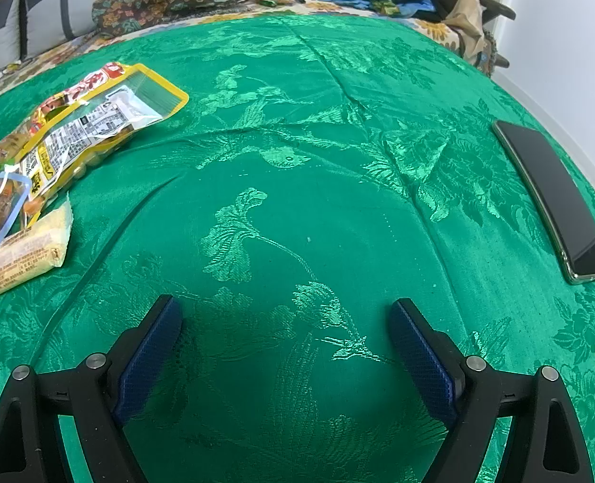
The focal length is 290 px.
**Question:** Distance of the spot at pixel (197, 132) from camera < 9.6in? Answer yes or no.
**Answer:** yes

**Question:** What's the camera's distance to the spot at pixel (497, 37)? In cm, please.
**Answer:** Looks like 126.2cm.

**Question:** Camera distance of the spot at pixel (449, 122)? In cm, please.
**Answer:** Its depth is about 22.0cm.

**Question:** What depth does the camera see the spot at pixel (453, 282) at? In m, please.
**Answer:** Its depth is about 0.135m.

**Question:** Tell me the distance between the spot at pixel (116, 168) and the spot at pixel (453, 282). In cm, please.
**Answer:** Just about 21.7cm.

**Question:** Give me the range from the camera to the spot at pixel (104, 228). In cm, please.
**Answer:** The spot at pixel (104, 228) sits about 14.3cm away.

